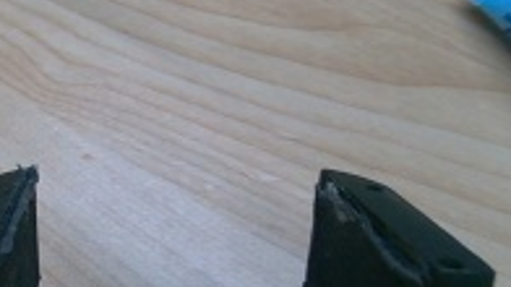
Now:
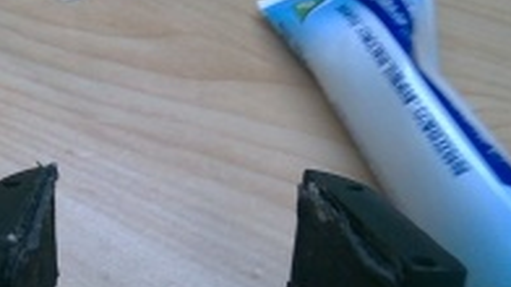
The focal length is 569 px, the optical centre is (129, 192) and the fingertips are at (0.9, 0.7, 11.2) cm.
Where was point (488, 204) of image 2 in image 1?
out of view
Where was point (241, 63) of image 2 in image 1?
[448, 66]
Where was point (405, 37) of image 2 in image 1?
out of view
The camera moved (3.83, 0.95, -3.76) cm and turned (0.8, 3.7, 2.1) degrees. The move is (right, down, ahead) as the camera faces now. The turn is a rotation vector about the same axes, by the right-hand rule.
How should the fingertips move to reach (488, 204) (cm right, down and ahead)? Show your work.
Match in image 1: out of view, so can't triangulate
Depth ≈ 13.0 cm
Right of the camera = (x − centre x) × depth / focal length = (488 − 129) × 13.0 / 569 = 8.2 cm
Down from the camera = (y − centre y) × depth / focal length = (204 − 192) × 13.0 / 569 = 0.3 cm
Offset = (right, down, depth) − fingertips = (8.2, 0.3, 13.0) − (0.9, 0.7, 11.2) = (7.3, -0.4, 1.8) cm
Would closing now pinch that exact spot? no
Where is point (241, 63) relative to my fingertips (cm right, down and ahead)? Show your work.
Match in image 1: (448, 66)
Lens distortion: small
Corrected for the turn = (448, 66) rotated by (-0.8, -3.7, -2.1) degrees = (396, 68)
Disparity in x = 396 − 241 = 155 px
Pixels from centre = 396 − 129 = 267 px
Depth = (focal length × move right − pixels from centre × move ahead) / disparity = (569 × 3.83 − 267 × (-3.76)) / 155 = (2179.27 − (-1003.92)) / 155 = 3183.19 / 155 = 20.5 cm
Right of the camera = (x − centre x) × depth / focal length = (241 − 129) × 20.5 / 569 = 4.0 cm
Down from the camera = (y − centre y) × depth / focal length = (63 − 192) × 20.5 / 569 = -4.6 cm
Offset = (right, down, depth) − fingertips = (4.0, -4.6, 20.5) − (0.9, 0.7, 11.2) = (3.1, -5.3, 9.3) cm
Would closing now pinch that exact spot? no
